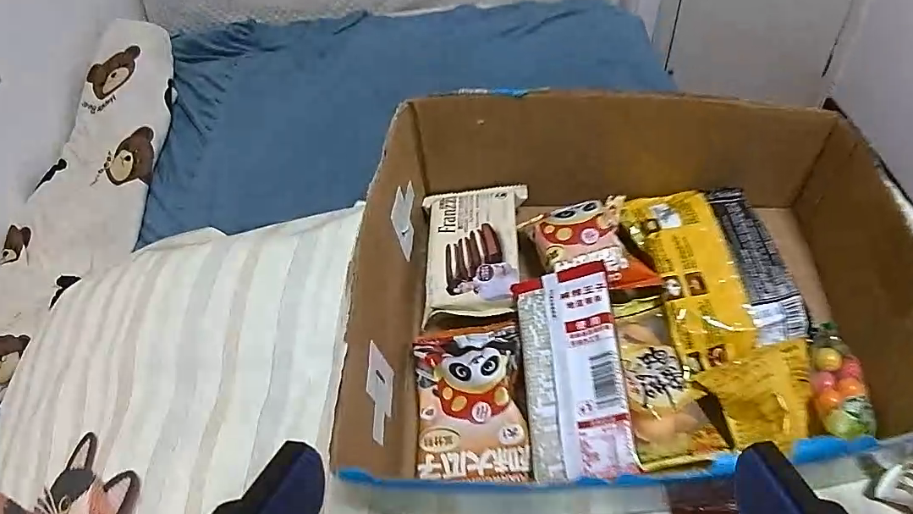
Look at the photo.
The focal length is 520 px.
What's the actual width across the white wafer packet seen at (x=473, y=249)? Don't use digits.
Seven centimetres.
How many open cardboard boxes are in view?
Just one
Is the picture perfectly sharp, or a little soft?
A little soft
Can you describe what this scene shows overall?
An open cardboard box holding an assortment of packaged snacks and a clear bottle of colourful balls sits in front of the camera. Behind and beside it are a blue cloth surface, a striped fabric and a pale fabric printed with bears. Two dark gripper tips show at the bottom edge.
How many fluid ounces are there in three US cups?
Three US cups hold 24 US fluid ounces.
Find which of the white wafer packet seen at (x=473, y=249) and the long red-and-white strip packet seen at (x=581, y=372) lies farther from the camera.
The white wafer packet.
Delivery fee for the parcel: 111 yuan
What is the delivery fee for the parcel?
111 yuan
